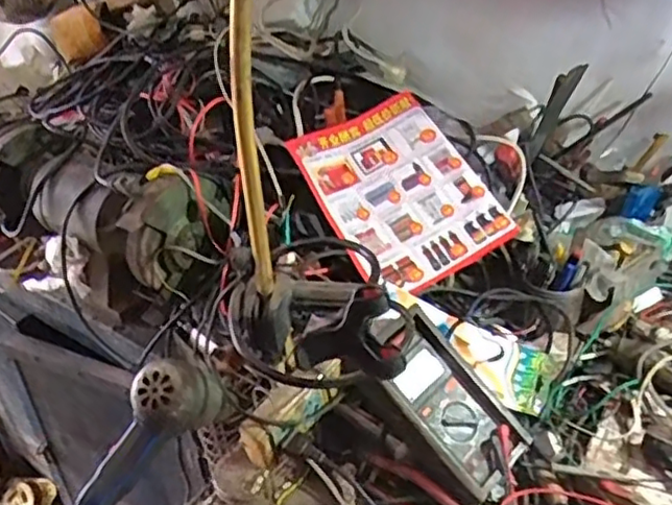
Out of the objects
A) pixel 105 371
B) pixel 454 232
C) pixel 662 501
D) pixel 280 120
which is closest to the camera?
pixel 662 501

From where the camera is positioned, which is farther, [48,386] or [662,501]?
[48,386]

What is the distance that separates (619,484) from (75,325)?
0.76m

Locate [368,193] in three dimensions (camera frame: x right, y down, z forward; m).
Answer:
(0.044, -0.079, 0.905)

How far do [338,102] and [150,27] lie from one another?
40.4 centimetres

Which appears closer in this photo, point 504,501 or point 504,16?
point 504,501

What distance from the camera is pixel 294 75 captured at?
3.408 ft

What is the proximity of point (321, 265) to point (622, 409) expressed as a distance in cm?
40.0

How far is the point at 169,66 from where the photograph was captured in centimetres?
103.3

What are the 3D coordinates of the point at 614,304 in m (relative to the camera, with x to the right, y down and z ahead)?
(0.363, 0.067, 0.880)

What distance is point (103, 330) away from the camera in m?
0.94

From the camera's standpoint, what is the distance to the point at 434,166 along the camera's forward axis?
91.4 centimetres

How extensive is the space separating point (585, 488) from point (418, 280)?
301 millimetres

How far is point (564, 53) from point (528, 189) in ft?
0.94

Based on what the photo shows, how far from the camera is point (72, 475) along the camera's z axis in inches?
46.29

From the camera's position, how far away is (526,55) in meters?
1.16

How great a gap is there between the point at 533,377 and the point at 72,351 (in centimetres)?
68.5

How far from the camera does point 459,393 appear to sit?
74.1 centimetres

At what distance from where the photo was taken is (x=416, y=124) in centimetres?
95.5

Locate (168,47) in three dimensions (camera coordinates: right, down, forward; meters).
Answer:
(-0.266, -0.325, 1.068)

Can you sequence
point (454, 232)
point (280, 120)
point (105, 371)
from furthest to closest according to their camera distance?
point (280, 120) > point (105, 371) > point (454, 232)

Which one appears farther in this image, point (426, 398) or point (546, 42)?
point (546, 42)

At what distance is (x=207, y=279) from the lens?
890 millimetres
